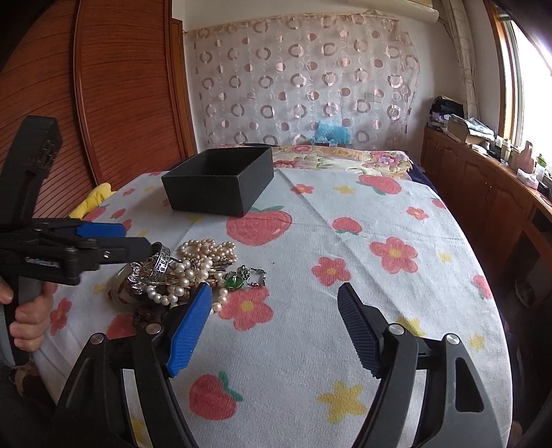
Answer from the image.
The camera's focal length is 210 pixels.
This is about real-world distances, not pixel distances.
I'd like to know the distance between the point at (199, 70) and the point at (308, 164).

178.0 cm

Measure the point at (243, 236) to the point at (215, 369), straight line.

14.8 cm

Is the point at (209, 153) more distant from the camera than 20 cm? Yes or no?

Yes

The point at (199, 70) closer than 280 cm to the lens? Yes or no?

Yes

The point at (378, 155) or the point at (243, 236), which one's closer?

The point at (243, 236)

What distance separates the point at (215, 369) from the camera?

12.1 cm

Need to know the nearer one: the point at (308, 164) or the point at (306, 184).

The point at (306, 184)

